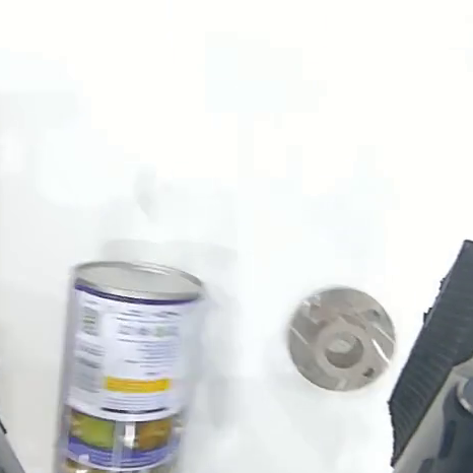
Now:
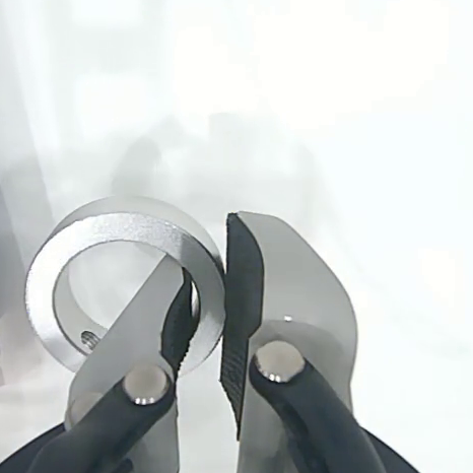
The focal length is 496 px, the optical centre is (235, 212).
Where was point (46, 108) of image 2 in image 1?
[234, 417]
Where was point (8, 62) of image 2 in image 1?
[223, 390]
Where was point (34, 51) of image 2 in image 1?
[238, 389]
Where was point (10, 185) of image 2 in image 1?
[199, 449]
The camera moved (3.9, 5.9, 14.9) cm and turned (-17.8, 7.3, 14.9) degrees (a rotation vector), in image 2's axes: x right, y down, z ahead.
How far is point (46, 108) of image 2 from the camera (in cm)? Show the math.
Same point in image 1: (234, 417)
Lens distortion: small
Without the rotation = (234, 417) rotated by (17.8, -7.3, -14.9) degrees = (203, 256)
Parallax in x = 203 − 46 = 157 px
Pixels from centre = 203 − 235 = -32 px
Depth = (focal length × move right − pixels from centre × move ahead) ÷ parallax = (496 × 3.9 − (-32) × 14.9) ÷ 157 = (1934.4 − (-476.8)) ÷ 157 = 2411.2 ÷ 157 = 15.4 cm
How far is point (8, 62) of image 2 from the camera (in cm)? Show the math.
Same point in image 1: (223, 390)
Lens distortion: too large to triangulate
Depth by eye ≈ 14.4 cm
